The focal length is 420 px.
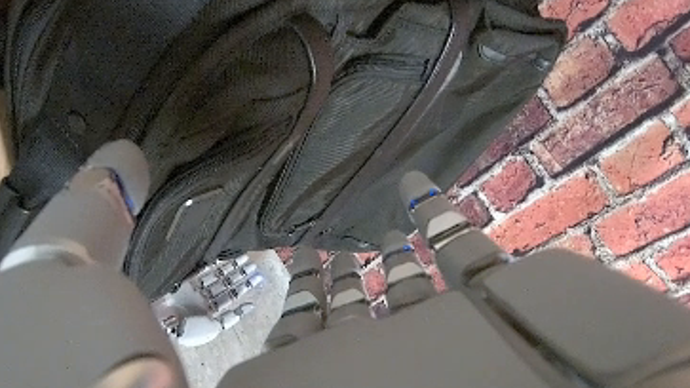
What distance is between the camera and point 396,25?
0.307m

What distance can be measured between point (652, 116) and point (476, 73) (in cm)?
36.6

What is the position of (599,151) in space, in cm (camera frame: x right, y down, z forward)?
(35.6, -5.3, 67.4)

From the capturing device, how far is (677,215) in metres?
0.639

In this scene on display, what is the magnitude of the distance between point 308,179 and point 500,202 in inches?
19.99

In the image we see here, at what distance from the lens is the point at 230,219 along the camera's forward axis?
0.338 meters

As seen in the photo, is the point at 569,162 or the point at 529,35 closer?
the point at 529,35

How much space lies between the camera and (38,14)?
19.7 cm

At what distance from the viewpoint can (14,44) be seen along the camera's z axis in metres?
0.201

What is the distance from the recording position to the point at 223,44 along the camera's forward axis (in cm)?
19.0

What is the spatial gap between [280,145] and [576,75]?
1.847 feet

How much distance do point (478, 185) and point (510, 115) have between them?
1.186 ft

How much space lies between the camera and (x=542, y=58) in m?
0.401

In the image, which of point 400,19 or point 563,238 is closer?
point 400,19

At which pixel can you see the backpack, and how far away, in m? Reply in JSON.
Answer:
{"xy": [293, 59], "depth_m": 0.220}

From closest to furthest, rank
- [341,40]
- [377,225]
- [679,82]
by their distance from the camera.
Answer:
[341,40]
[377,225]
[679,82]

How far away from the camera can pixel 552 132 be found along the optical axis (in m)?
0.707

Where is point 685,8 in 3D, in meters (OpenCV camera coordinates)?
(0.401, -0.202, 0.592)
